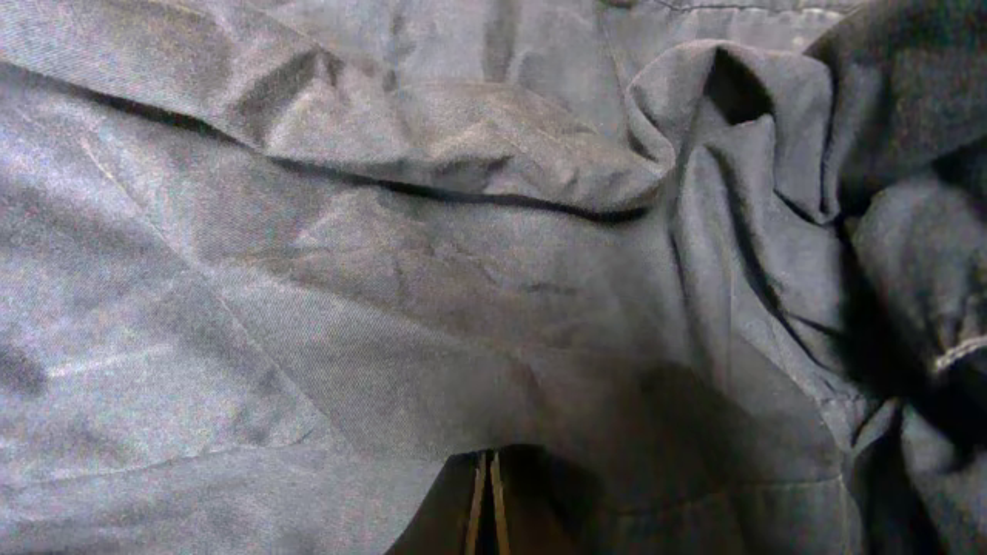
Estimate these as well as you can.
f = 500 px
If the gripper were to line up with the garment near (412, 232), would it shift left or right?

left

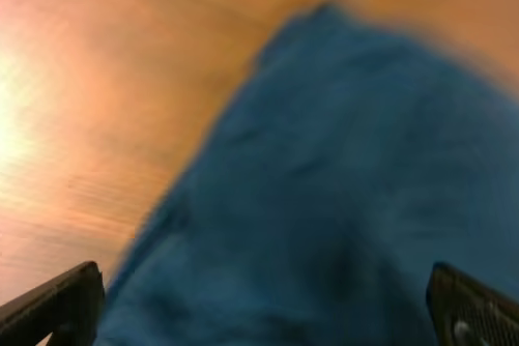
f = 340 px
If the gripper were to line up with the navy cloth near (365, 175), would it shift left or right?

right

